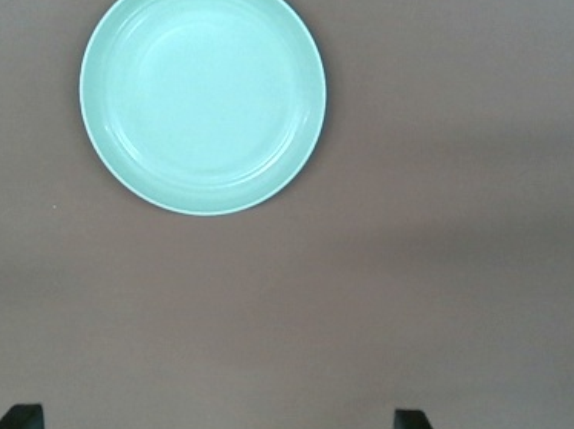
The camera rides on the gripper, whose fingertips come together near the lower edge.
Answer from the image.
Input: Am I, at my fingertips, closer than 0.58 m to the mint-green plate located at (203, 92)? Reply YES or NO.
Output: YES
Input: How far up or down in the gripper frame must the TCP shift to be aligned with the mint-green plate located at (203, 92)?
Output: 0.115 m up
